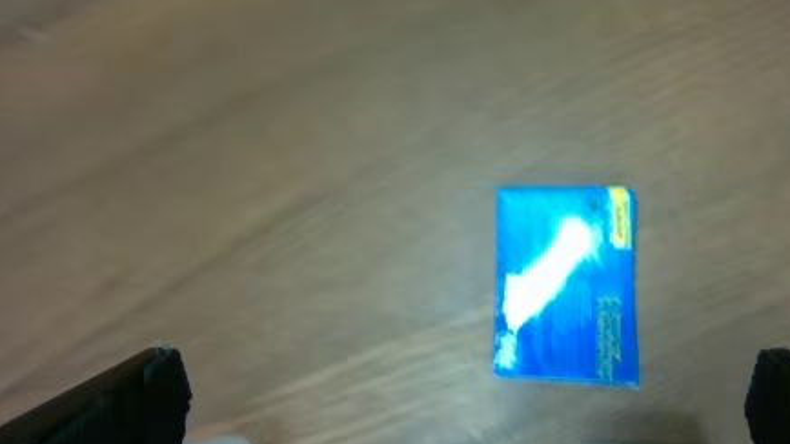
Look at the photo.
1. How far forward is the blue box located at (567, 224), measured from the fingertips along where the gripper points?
About 24.0 centimetres
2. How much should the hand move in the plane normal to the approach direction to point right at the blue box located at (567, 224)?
6.4 centimetres to the right / 11.1 centimetres down
